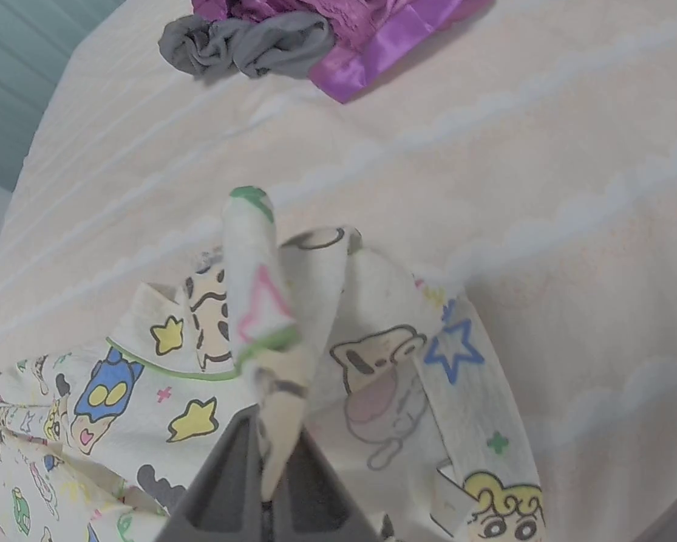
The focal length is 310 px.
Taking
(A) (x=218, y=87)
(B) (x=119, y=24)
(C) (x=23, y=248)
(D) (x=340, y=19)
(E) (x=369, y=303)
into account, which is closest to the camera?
(E) (x=369, y=303)

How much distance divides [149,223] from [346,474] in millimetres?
216

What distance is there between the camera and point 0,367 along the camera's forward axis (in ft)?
0.769

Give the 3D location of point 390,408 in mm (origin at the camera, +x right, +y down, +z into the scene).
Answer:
(23, 56, 129)

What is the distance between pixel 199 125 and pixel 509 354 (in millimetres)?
269

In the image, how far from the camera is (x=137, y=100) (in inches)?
11.92

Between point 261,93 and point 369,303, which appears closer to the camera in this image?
point 369,303

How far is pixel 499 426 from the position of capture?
0.113 meters

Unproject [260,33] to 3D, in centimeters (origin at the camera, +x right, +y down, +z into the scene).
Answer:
(-5.0, -17.9, 19.4)

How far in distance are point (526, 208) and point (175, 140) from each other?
267mm

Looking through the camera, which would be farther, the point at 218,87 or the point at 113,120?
the point at 113,120

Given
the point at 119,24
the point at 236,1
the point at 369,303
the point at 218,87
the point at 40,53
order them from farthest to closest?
the point at 40,53
the point at 119,24
the point at 218,87
the point at 236,1
the point at 369,303

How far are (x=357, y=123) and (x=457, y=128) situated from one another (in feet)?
0.194

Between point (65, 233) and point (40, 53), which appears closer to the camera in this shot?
point (65, 233)

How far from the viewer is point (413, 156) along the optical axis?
0.167 metres

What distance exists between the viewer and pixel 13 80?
2.704 feet

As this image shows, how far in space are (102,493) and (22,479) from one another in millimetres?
149

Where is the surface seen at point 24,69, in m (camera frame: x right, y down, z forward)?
(-1.443, -0.976, 0.823)

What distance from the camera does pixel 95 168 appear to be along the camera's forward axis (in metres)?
0.283

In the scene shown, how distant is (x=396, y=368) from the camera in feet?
0.439

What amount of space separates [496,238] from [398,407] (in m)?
0.085

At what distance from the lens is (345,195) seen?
0.171 meters

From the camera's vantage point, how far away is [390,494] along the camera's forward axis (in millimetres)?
116
